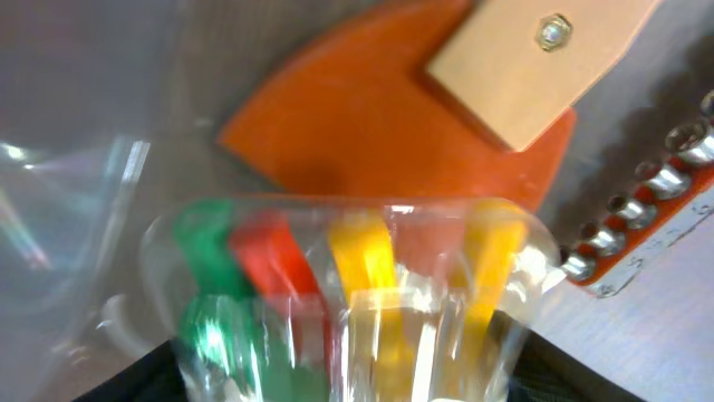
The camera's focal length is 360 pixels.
* **depth to the spot at pixel (x=83, y=250) (cm):** 12.7
* **more distant: the spot at pixel (x=219, y=24) or the spot at pixel (x=56, y=314):** spot at pixel (x=56, y=314)
* **the spot at pixel (x=144, y=315) observed depth (cm):** 14.6
* **the spot at pixel (x=42, y=131) observed depth (cm):** 10.6
* **depth of the spot at pixel (x=239, y=139) (cm):** 10.5
* **real distance the spot at pixel (x=219, y=24) to the spot at pixel (x=144, y=315) (cm):** 11.7
